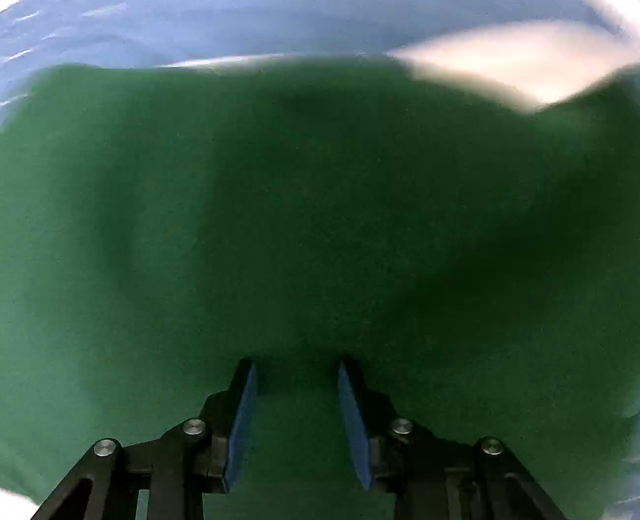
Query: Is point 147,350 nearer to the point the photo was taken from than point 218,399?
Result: No
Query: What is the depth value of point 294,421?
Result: 11.6 centimeters
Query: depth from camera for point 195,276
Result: 11.5 centimeters
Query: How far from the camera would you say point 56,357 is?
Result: 12.5 centimeters
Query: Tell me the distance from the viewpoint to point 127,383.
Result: 12.1 centimeters
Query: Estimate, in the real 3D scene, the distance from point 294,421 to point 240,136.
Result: 12.0 centimeters
